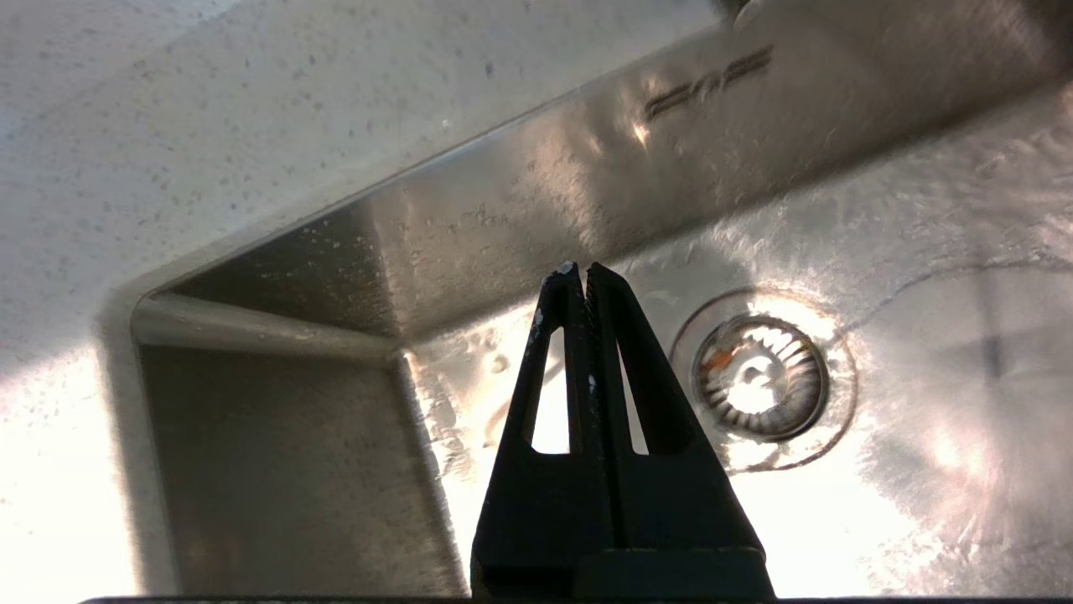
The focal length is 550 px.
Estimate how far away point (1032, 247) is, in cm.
34.4
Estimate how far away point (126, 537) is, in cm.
20.6
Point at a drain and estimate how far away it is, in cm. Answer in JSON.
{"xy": [758, 370], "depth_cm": 36.8}
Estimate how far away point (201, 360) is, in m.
0.264
